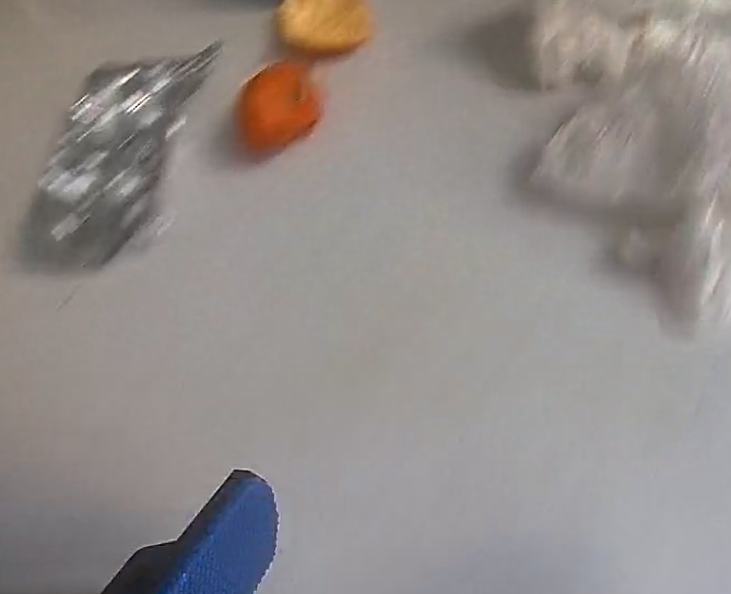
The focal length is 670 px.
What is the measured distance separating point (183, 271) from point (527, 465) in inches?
5.29

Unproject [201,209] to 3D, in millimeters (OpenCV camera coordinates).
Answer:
(-62, -32, 246)

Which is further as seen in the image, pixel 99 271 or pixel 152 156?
pixel 152 156

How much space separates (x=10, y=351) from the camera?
9.15 inches

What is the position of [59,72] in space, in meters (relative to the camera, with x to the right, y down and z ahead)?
(-0.181, -0.121, 0.340)

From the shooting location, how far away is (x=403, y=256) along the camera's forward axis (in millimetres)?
212

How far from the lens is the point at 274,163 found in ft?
0.823

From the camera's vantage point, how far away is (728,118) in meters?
0.170

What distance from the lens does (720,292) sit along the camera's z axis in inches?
6.84

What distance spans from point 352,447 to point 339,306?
4.6cm

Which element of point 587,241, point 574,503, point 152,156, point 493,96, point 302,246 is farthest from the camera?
point 152,156

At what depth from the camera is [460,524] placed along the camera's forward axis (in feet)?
0.531

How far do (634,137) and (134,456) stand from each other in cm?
18.3

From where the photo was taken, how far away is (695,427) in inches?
6.24

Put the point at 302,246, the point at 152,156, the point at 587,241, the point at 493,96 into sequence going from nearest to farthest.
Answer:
the point at 587,241 < the point at 302,246 < the point at 493,96 < the point at 152,156

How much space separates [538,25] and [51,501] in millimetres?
237

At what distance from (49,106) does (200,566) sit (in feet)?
1.001

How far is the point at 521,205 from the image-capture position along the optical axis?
213 mm

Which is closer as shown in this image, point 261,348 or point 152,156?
point 261,348

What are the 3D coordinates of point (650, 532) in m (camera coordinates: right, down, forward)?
(0.068, 0.059, 0.148)

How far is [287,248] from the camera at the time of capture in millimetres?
225
